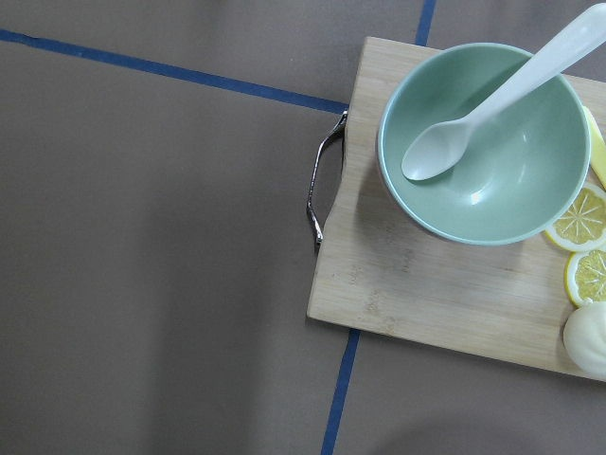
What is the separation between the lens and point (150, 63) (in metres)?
0.38

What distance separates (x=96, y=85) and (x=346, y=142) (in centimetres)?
22.2

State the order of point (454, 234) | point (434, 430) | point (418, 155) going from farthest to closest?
point (434, 430), point (418, 155), point (454, 234)

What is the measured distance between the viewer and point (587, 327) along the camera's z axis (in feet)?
1.10

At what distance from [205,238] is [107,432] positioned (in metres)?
0.18

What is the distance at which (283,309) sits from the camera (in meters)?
0.37

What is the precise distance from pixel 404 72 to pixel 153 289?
10.92 inches

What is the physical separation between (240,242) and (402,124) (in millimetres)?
162

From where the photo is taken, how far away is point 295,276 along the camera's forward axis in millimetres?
370

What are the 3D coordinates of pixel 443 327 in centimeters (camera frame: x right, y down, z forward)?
(11.4, 8.3, 35.7)

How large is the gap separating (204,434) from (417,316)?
0.665 ft

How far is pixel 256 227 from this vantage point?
37.2 centimetres

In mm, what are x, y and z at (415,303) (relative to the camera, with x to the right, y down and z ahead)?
(91, 63, 357)

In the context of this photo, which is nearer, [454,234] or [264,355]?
[454,234]

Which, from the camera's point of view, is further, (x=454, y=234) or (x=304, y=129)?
(x=304, y=129)

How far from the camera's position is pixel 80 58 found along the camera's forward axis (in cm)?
38.0

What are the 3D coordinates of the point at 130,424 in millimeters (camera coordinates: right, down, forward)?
(-147, 167, 368)

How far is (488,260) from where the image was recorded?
0.36m

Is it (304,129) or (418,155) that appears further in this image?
(304,129)

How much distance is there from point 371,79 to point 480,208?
136 millimetres

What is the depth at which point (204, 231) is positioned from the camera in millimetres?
373

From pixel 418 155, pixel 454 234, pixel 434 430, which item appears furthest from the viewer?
pixel 434 430

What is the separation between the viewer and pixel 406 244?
358 millimetres
